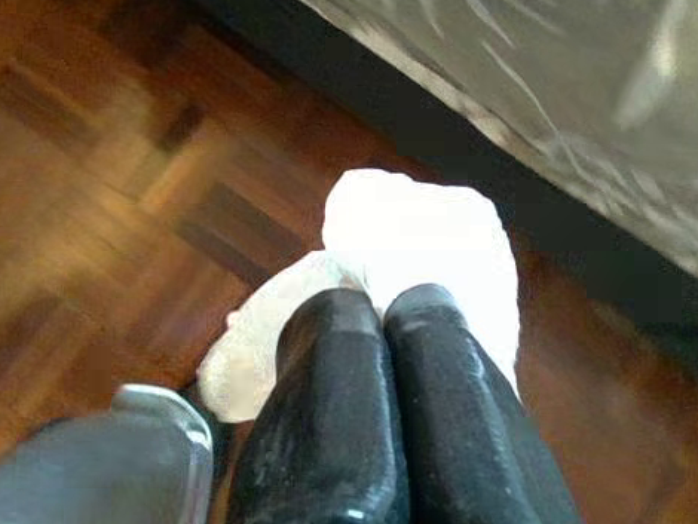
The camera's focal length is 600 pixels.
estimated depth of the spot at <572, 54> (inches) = 14.3
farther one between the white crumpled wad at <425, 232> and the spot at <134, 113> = spot at <134, 113>
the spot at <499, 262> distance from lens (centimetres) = 12.0
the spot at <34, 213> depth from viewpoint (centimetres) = 64.7
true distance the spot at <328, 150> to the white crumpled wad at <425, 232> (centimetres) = 58.7
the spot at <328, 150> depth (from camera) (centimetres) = 68.5
